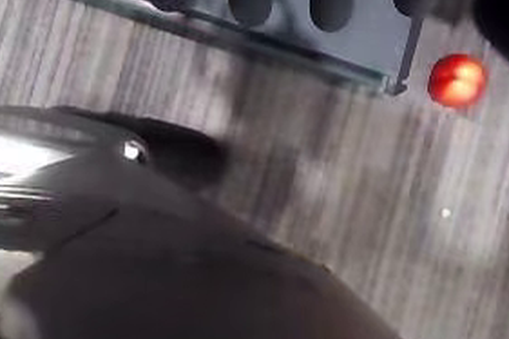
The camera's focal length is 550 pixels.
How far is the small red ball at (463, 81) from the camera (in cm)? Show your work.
Actual span ~ 5.4 cm
Opposite edges: (430, 81), (486, 81)
Apparent span = 486 - 430 = 56 px
Depth = focal length * actual span / apparent span = 550 * 5.4 / 56 = 53.0 cm
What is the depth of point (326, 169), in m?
0.56
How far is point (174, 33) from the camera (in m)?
0.52
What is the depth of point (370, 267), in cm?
56.7
